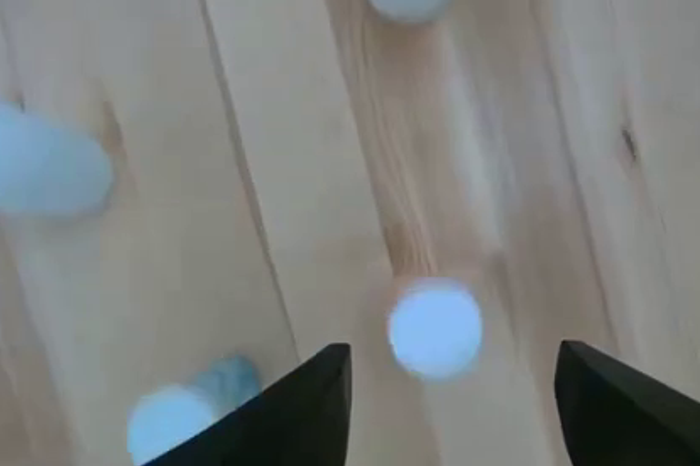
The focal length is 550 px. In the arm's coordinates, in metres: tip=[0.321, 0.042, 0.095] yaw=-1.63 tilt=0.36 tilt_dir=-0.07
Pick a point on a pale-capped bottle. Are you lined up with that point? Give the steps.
Pale-capped bottle: at (435, 330)
Spot straight below the gripper: (438, 339)
Error right in the image ≈ -0.001 m
Error up in the image ≈ 0.003 m
Image right, in the arm's axes = (cos(yaw), sin(yaw)) = (cos(-1.63), sin(-1.63)) = (-0.059, -0.998)
Image up, in the arm's axes = (-sin(yaw), cos(yaw)) = (0.998, -0.059)
Move = error right · image right + error up · image up = -0.001 · (-0.059, -0.998) + 0.003 · (0.998, -0.059) = (0.003, 0.001) m
New position = tip + move = (0.321, 0.042) + (0.003, 0.001) = (0.324, 0.043) m
Length of the move = √(0.003² + 0.001²) = 0.003 m
Lined up (within 0.02 m)? 0.003 < 0.02, so yes
